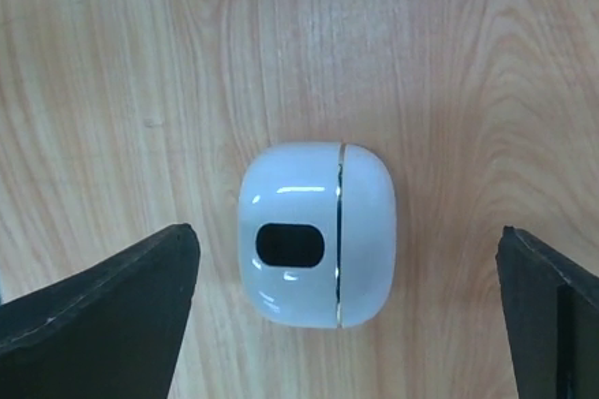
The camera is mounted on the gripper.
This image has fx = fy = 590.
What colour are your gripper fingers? Black
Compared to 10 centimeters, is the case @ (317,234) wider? No.
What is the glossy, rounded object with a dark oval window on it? It looks like a small case, perhaps for wireless earbuds.
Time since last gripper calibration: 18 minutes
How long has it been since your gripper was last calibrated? 18 minutes
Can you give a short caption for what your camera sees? Small glossy case on a wooden surface
